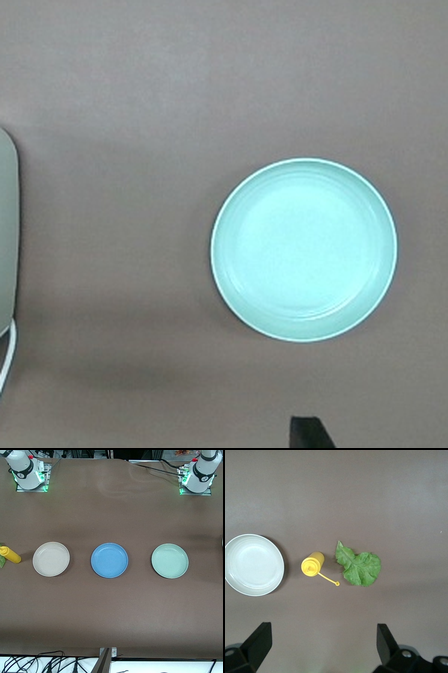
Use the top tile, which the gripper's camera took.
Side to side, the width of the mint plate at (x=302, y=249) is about 0.202 m.
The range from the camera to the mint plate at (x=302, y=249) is 0.640 m.
